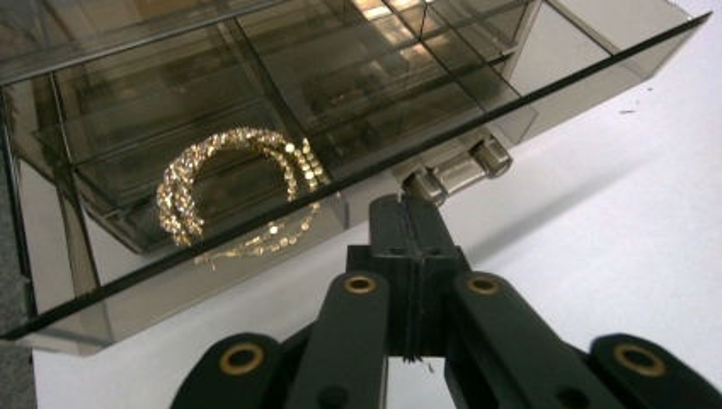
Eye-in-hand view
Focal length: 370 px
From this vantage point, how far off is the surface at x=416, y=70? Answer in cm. About 18.6 cm
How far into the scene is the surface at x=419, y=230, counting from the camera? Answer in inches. About 3.4 in
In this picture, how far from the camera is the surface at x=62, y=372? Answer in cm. About 15.6 cm
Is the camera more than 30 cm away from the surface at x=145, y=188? No
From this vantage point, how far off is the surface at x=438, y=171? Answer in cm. About 11.0 cm
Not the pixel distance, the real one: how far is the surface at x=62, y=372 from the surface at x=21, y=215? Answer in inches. About 4.3 in
